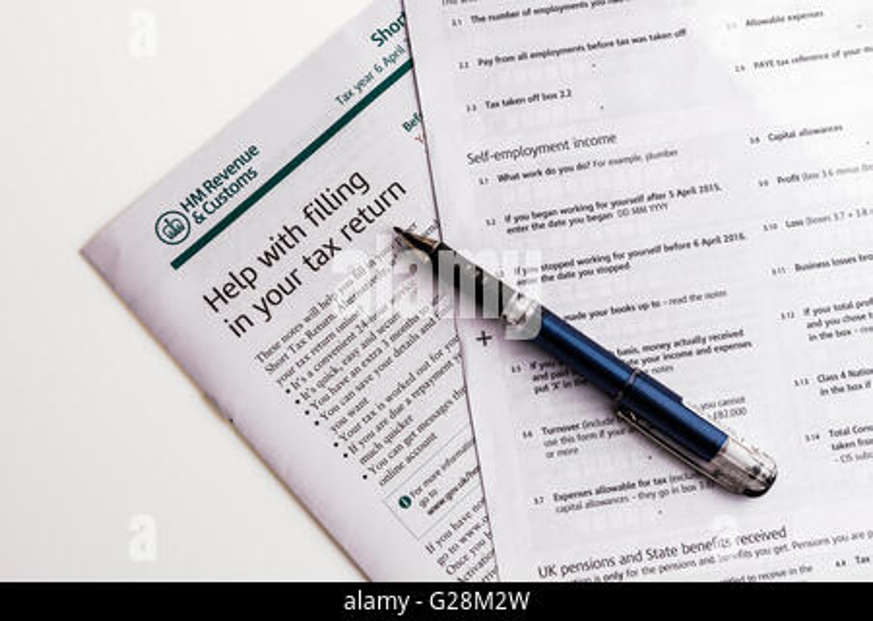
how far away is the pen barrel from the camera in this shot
0.41m
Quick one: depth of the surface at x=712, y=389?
0.42m
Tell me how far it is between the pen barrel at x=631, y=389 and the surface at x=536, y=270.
0.05m
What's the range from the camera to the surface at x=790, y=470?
0.42m
